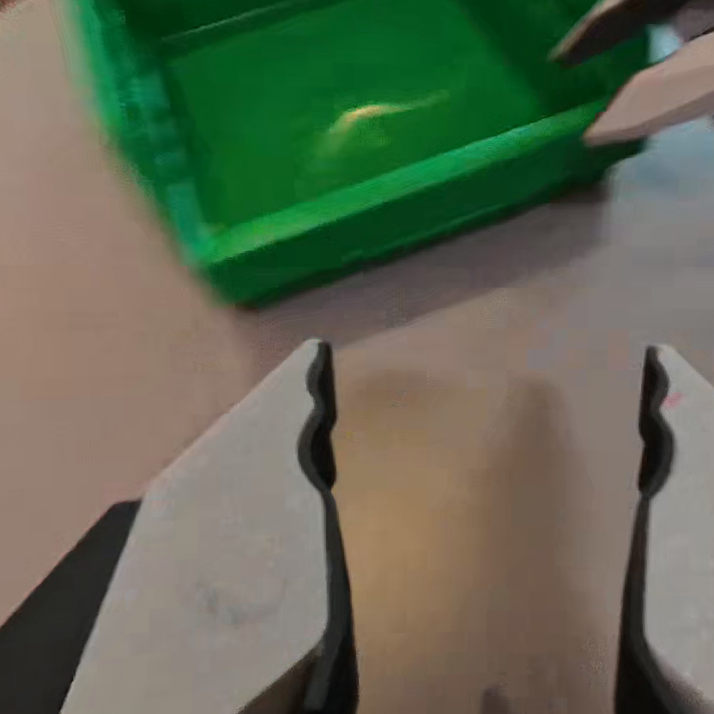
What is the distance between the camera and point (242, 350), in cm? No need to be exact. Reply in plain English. The camera is separated from point (242, 350) by 32 cm.
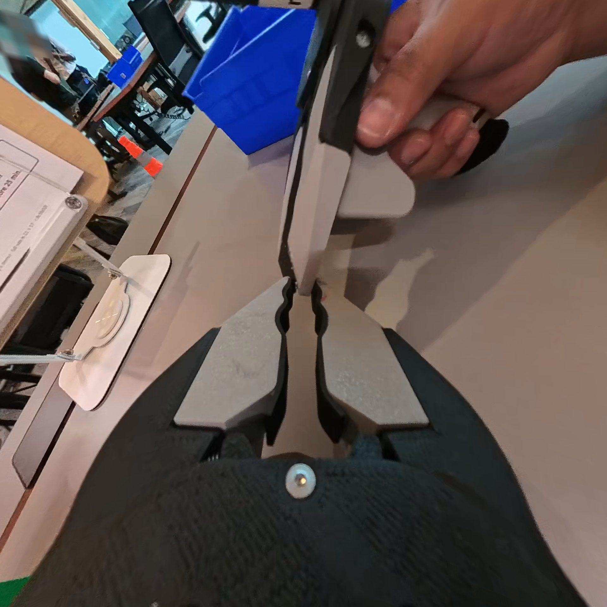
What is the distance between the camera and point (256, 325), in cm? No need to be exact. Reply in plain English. The camera is separated from point (256, 325) by 10 cm.
